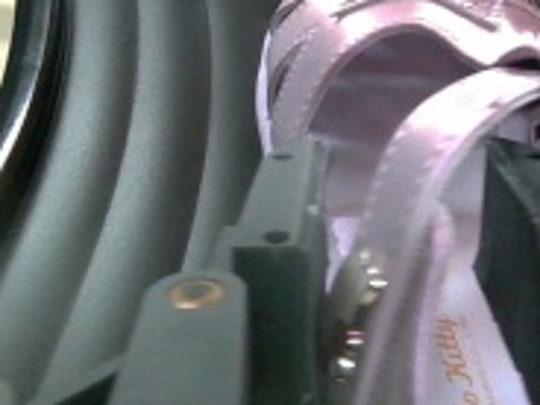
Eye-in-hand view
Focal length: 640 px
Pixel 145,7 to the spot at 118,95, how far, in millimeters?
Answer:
approx. 35 mm
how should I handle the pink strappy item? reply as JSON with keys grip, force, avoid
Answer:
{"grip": "pinch a strap across its flat faces", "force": "light", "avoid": "scraping the shiny metal parts or creasing the straps"}
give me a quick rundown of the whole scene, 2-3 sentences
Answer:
Close-up wrist view with a dark grey gripper finger in the foreground next to a shiny pink item with stitched straps, which looks like a sandal or shoe. Part of some orange script reading "o Kitty" shows on its pale inner surface. A dark grey surface with wide curved ridges fills the left side.
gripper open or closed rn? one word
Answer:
Open
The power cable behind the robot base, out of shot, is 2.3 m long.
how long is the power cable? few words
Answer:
2.3 m long
